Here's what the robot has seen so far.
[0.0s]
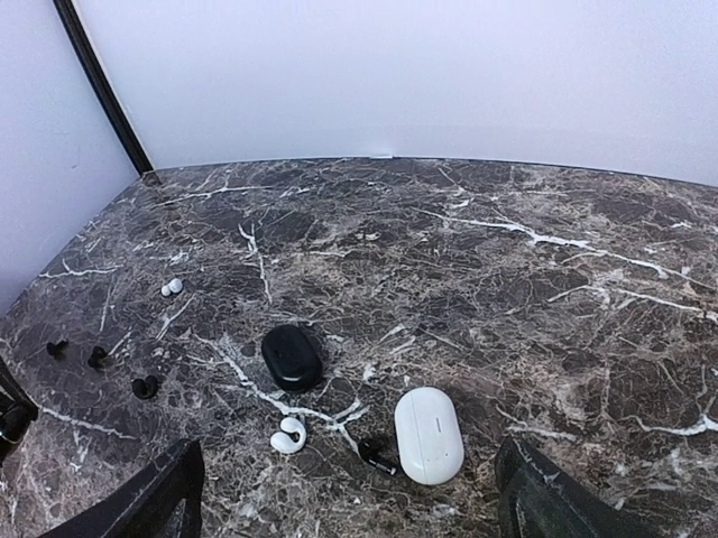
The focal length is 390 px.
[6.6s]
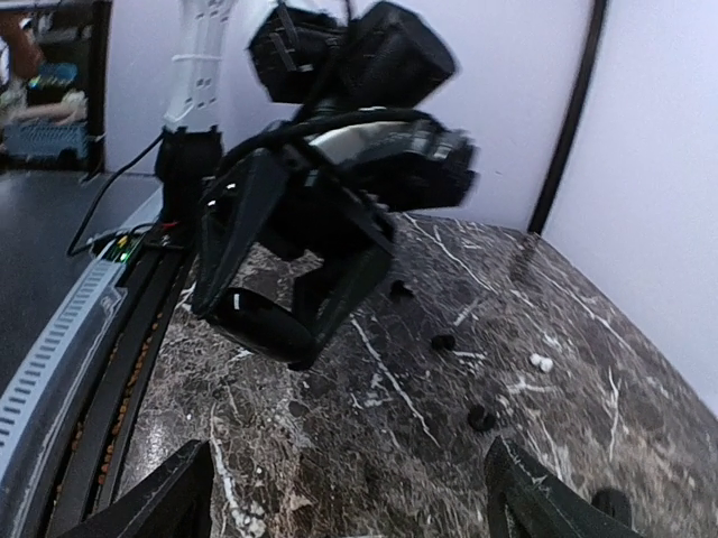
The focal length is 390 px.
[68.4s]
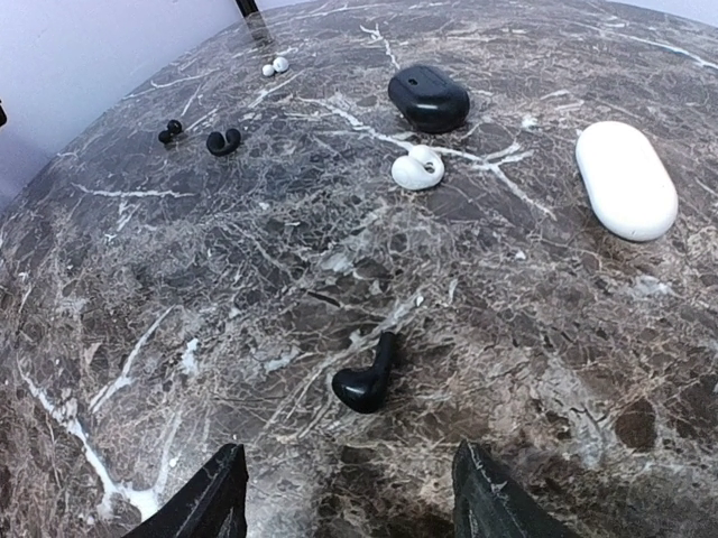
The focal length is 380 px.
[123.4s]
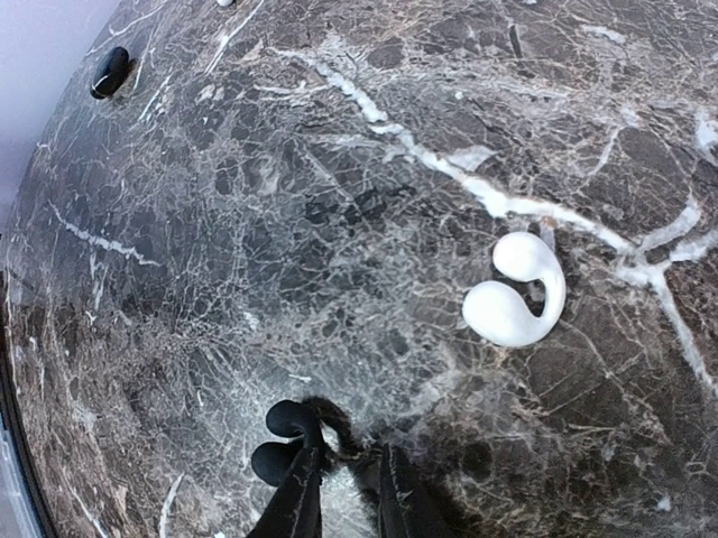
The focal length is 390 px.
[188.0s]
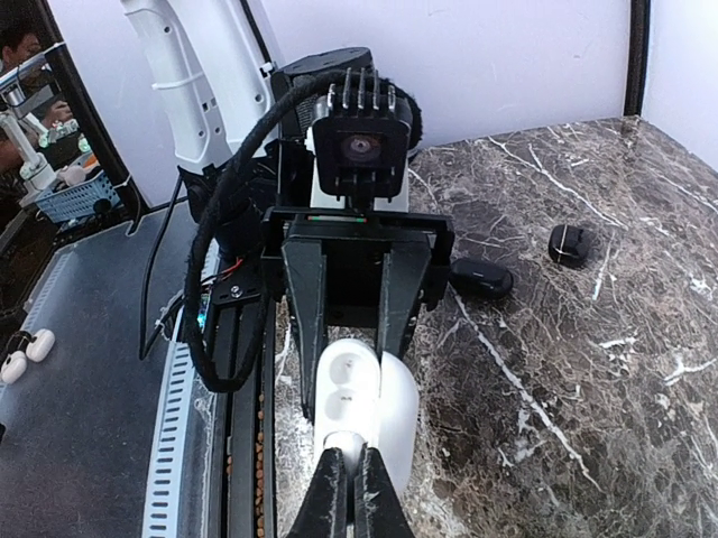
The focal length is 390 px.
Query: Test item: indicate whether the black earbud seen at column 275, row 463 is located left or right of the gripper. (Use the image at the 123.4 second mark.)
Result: left
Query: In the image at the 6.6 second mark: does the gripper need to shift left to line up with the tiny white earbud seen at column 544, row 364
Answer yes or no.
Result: no
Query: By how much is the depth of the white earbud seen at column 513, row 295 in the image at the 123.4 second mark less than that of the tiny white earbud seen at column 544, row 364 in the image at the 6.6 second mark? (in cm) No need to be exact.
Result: 31 cm
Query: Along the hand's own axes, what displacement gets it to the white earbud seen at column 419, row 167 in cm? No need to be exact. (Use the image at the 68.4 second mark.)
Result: right by 3 cm, then up by 6 cm, then forward by 12 cm
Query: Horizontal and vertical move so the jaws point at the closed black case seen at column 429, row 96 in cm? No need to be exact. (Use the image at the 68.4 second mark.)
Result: right by 4 cm, then up by 9 cm
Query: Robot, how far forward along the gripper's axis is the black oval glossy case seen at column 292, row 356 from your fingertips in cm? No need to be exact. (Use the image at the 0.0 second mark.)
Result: roughly 17 cm
